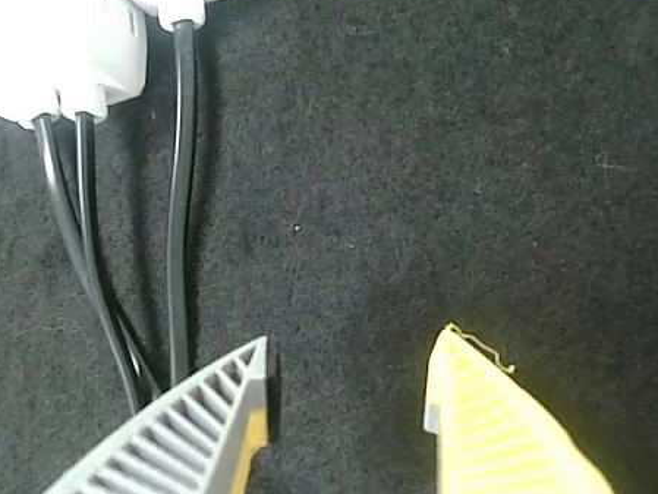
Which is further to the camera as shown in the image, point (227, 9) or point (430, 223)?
point (227, 9)

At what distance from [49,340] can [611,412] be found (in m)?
0.14

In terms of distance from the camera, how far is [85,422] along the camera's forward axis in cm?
17.0

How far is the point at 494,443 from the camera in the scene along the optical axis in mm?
95

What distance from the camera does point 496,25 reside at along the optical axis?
15.3 cm

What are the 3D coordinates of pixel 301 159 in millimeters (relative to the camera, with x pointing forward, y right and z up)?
(162, -7, 21)

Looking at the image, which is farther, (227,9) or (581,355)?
(227,9)

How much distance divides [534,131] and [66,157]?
0.12m

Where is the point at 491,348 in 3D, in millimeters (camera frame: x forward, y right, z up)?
(141, 34, -21)

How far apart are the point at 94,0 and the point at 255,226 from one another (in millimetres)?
66

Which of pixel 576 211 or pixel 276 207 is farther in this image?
pixel 276 207

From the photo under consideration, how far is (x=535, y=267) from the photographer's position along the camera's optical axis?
0.464 ft

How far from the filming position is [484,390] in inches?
4.18

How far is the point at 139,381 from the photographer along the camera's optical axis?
16.5cm

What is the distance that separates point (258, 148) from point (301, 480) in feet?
0.26

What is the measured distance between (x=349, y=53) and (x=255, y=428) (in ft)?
0.31

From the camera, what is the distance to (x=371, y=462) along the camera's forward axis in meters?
0.14

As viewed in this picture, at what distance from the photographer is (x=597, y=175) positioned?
141 millimetres

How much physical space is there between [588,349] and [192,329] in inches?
3.55

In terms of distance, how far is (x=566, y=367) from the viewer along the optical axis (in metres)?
0.14

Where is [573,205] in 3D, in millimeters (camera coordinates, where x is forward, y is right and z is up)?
(141, 51, 9)
